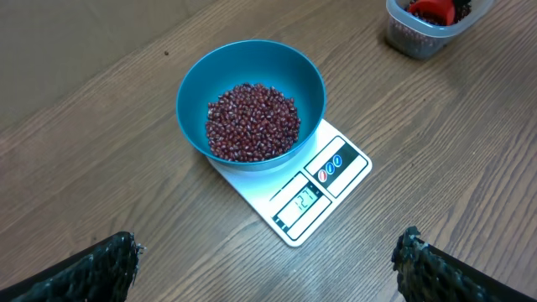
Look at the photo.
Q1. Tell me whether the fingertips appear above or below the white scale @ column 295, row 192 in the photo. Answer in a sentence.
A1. The fingertips appear below the white scale @ column 295, row 192 in the photo.

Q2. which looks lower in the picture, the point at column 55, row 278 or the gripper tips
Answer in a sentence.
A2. The point at column 55, row 278 is lower in the picture.

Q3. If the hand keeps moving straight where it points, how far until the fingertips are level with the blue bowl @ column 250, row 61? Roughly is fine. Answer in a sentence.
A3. Projected onto the approach axis, the distance from the fingertips to the blue bowl @ column 250, row 61 comes to 30cm.

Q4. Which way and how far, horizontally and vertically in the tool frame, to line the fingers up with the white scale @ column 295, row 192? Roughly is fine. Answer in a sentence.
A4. The in-plane displacement from the gripper axis to the white scale @ column 295, row 192 amounts to 3cm right and 12cm down.

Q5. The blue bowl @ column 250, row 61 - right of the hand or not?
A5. no

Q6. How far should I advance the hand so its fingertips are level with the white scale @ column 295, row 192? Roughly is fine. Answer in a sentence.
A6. The remaining forward travel before the fingers are even with the white scale @ column 295, row 192 is 21cm.

